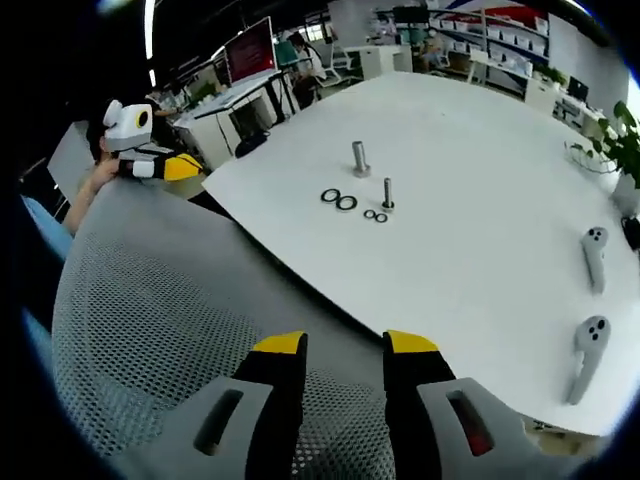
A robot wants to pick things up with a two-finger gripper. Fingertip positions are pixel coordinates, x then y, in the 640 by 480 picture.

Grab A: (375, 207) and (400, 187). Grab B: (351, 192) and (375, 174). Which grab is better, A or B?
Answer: A

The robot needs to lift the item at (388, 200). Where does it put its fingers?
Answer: [[377, 205], [396, 187]]

